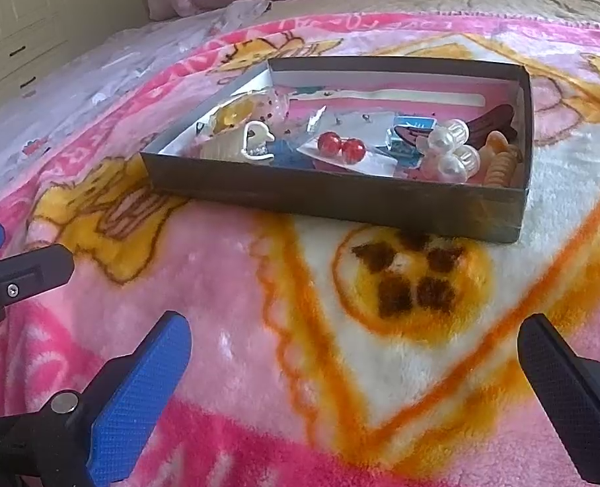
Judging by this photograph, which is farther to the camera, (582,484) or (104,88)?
(104,88)

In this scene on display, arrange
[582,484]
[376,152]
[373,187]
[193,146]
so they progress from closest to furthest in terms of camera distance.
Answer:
[582,484] < [373,187] < [376,152] < [193,146]

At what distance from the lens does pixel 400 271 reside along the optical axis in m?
0.23

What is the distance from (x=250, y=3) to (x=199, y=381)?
121.8 centimetres

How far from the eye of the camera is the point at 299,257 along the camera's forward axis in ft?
0.81

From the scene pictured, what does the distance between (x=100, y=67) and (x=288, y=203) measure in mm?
959

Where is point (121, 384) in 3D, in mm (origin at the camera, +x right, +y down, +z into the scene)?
(-41, 32, 81)

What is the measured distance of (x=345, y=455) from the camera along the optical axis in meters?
0.16

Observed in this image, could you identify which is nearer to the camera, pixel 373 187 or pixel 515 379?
pixel 515 379

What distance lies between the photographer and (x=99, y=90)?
0.70m

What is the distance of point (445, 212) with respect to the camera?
0.23 meters

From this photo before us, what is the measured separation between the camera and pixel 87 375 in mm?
221

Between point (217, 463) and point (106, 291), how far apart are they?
15.6 cm

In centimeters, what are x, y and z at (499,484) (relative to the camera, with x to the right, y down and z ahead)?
(7.7, 10.2, 13.0)

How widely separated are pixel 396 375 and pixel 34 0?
8.796 feet

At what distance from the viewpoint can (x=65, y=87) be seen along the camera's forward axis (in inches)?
34.68

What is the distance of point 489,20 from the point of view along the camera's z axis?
60.7 centimetres

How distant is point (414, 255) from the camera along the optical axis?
23.1cm

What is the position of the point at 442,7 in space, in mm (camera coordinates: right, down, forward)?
(332, -569, 815)

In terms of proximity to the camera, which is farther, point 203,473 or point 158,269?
point 158,269

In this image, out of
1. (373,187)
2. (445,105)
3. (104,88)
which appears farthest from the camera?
(104,88)

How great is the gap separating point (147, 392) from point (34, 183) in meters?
0.49

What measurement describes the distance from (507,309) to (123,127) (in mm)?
496
